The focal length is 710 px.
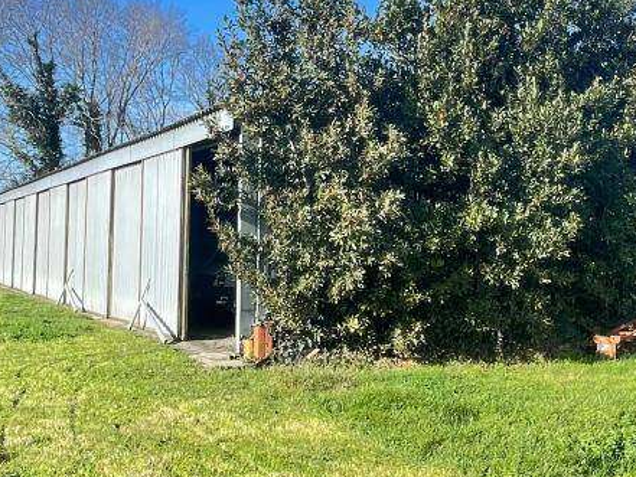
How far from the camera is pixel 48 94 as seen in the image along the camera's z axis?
102 ft

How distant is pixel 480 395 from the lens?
249 inches

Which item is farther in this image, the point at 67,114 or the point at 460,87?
the point at 67,114

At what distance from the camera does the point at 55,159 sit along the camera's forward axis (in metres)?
31.2

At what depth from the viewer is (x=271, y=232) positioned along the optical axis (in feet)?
28.8

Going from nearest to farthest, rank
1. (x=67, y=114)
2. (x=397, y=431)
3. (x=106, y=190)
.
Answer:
(x=397, y=431)
(x=106, y=190)
(x=67, y=114)

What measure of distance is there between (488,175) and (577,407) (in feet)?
10.6

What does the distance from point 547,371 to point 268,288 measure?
11.3ft

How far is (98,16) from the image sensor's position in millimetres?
33556

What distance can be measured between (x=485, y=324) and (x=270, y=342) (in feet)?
8.63

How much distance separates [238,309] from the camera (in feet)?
31.0

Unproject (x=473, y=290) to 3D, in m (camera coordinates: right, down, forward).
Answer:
(1.92, 0.63, 8.43)

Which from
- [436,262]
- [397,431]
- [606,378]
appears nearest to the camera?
[397,431]

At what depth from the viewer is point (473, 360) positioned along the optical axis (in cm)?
847

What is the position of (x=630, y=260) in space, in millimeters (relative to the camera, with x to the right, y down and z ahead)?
(3978, 274, 8441)

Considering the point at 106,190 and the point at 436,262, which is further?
the point at 106,190

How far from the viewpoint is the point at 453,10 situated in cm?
858

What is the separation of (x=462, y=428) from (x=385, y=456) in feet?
2.26

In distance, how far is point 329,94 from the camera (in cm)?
863

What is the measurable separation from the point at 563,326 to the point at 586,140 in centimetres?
248

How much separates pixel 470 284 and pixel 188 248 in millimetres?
4568

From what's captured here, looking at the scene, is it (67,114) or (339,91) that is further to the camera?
(67,114)

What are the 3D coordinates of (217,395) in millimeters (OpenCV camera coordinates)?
(-898, 1505, 7142)
